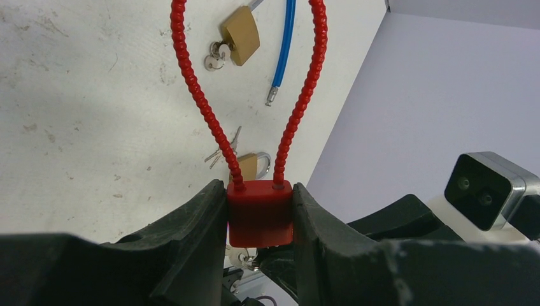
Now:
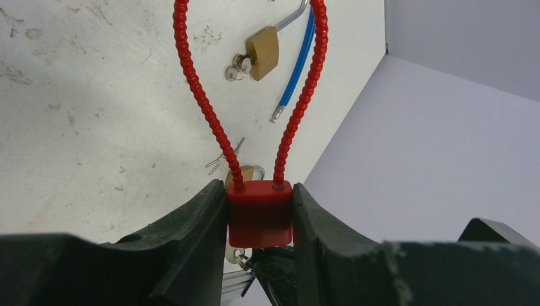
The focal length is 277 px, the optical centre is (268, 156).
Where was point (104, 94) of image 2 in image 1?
[78, 107]
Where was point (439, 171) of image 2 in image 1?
[461, 129]
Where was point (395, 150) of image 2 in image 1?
[409, 114]
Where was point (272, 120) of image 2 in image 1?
[267, 103]
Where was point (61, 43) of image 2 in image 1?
[19, 63]
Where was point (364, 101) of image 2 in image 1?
[371, 67]
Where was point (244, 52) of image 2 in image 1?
[220, 39]
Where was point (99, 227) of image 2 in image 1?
[107, 235]
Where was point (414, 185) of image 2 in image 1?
[434, 148]
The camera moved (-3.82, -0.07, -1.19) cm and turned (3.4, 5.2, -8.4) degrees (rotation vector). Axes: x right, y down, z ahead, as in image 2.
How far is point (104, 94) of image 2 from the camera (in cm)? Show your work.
Match in image 1: (78, 107)
Lens distortion: small
With the camera's turn undone = (78, 107) rotated by (-3.4, -5.2, 8.4) degrees = (50, 90)
Parallax in x = 50 - 104 = -54 px
Pixels from centre = 50 - 268 = -218 px
Depth = (focal length * move right - pixels from centre * move ahead) / parallax = (277 * (-3.82) - (-218) * (-1.19)) / (-54) = (-1058.14 - 259.42) / (-54) = -1317.56 / (-54) = 24.4 cm
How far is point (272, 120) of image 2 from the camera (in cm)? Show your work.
Match in image 1: (267, 103)
Lens distortion: small
With the camera's turn undone = (267, 103) rotated by (-3.4, -5.2, 8.4) degrees = (249, 118)
Parallax in x = 249 - 272 = -23 px
Pixels from centre = 249 - 268 = -19 px
Depth = (focal length * move right - pixels from centre * move ahead) / parallax = (277 * (-3.82) - (-19) * (-1.19)) / (-23) = (-1058.14 - 22.61) / (-23) = -1080.75 / (-23) = 47.0 cm
